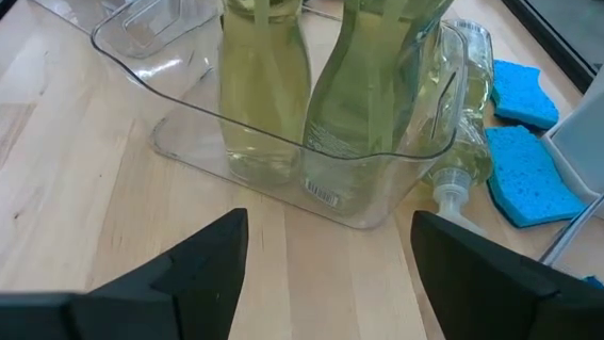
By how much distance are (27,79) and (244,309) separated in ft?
1.060

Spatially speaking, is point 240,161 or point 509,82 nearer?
point 240,161

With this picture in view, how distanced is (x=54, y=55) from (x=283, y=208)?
30.9 centimetres

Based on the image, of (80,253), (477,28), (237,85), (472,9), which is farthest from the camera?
(472,9)

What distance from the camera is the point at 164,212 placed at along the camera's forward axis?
10.63 inches

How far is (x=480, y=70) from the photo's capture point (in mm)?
314

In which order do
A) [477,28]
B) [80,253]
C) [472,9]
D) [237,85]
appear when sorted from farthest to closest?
[472,9] → [477,28] → [80,253] → [237,85]

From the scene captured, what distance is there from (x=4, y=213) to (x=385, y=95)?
0.286m

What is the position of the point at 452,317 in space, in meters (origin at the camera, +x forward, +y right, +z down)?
(0.084, 0.036, 0.036)

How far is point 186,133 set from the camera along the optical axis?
0.324 metres

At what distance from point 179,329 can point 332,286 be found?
0.203 metres

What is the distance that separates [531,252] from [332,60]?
229mm

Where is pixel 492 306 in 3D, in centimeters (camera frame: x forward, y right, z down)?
(7.0, 3.8, 2.7)

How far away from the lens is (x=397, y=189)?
23.5 cm

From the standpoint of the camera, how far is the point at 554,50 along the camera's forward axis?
18.72 inches

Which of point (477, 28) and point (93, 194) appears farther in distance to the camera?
point (477, 28)

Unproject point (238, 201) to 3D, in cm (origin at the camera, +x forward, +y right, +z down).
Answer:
(28.4, -5.2, 2.6)

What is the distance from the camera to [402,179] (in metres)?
0.220

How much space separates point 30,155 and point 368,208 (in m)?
0.284

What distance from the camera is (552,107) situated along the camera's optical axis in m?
0.375

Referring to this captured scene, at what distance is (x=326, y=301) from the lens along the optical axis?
24.2 centimetres

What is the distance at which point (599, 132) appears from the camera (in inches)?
11.44

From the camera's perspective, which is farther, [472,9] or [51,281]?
[472,9]
